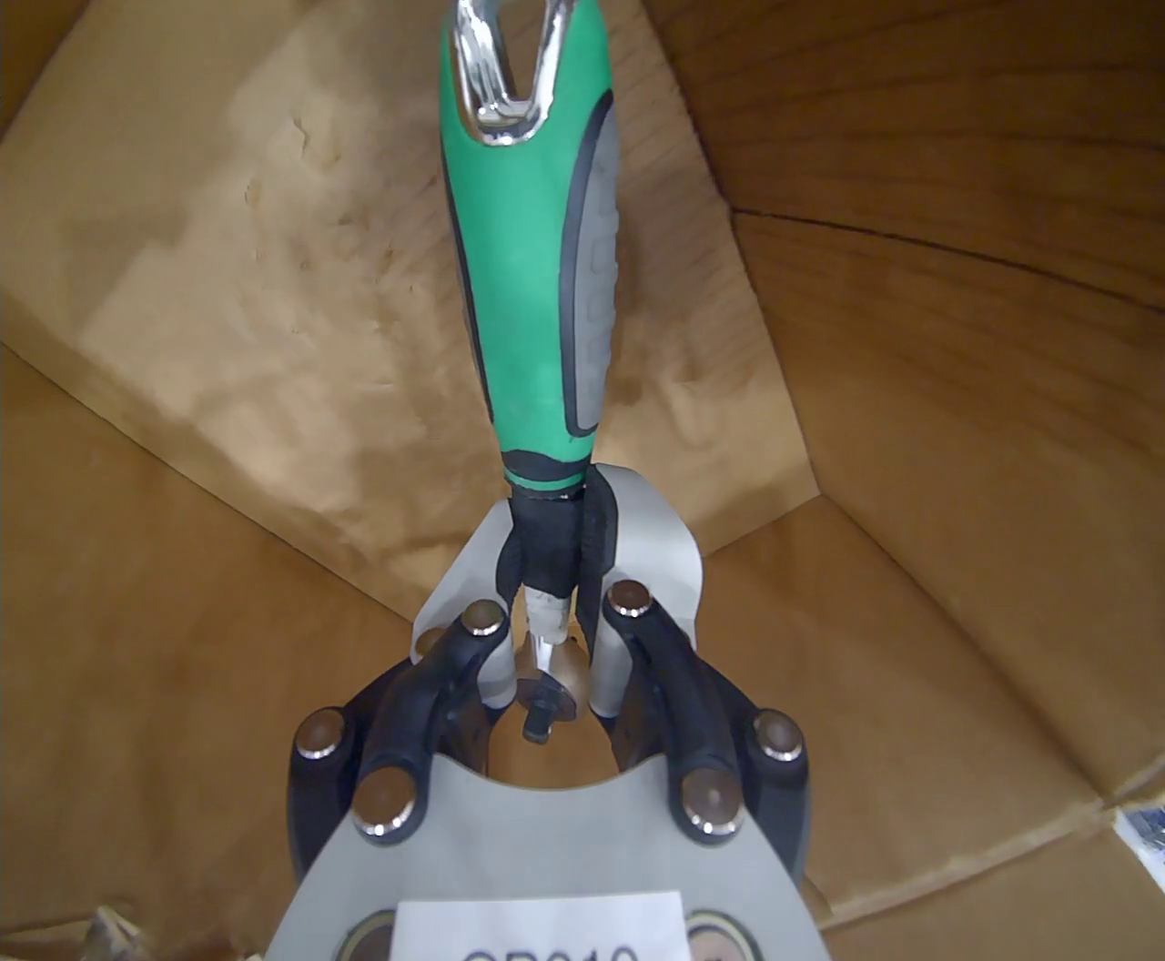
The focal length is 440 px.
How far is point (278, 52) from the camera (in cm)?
10.9
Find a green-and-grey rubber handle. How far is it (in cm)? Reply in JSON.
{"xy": [531, 208], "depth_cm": 6.8}
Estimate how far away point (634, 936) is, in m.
0.046
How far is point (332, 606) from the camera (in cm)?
19.0
